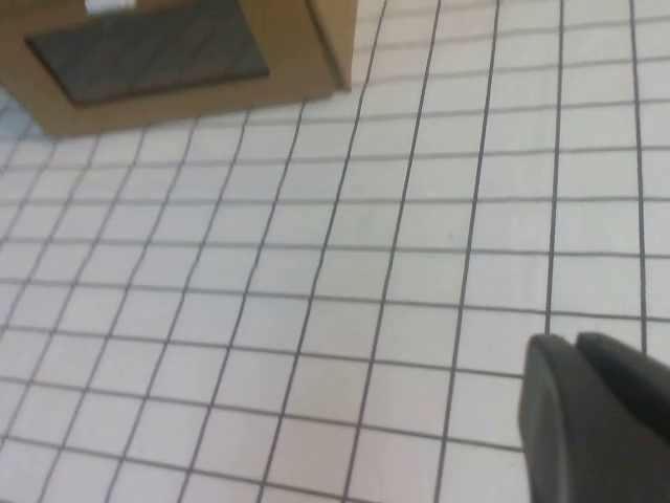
Q: The surface at 121,464 is how far from the camera? Roughly is fine.
A: ~15 inches
Q: Taking depth into account, what's the distance between the surface at 294,232 and the surface at 287,69? Roughly is fine.
A: ~5 inches
Q: Could you estimate how far the surface at 458,141 is from the camera? Roughly is fine.
A: ~17 inches
Q: camera to the surface at 498,321 distance pls
Roughly is fine.
A: ~14 inches
